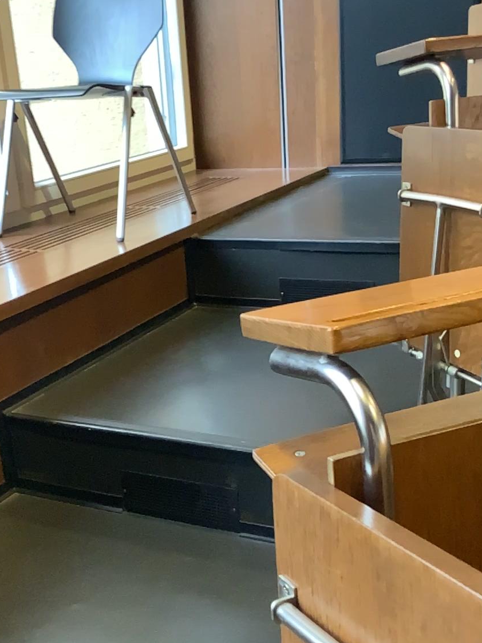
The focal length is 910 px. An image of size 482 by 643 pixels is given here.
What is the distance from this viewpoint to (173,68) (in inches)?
166

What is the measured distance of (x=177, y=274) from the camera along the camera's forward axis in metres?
3.03

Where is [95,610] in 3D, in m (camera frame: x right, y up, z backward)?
(-0.28, -0.56, -1.73)

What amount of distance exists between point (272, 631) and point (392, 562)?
0.97m

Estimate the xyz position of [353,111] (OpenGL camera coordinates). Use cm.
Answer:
(47, 89, -396)

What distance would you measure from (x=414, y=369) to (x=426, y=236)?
1.65ft

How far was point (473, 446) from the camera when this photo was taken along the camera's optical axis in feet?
2.74

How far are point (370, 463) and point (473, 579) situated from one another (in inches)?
7.0

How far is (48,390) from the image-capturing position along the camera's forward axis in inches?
91.4

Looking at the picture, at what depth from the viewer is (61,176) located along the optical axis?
3.48 metres

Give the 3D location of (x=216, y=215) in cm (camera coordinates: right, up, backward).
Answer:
(-9, 39, -340)

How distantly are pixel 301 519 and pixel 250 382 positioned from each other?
153cm

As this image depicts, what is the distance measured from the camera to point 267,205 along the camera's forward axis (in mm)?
3521

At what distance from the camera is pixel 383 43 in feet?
12.6

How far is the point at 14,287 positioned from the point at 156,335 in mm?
541

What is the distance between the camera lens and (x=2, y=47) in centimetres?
306

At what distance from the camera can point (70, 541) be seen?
2002 millimetres
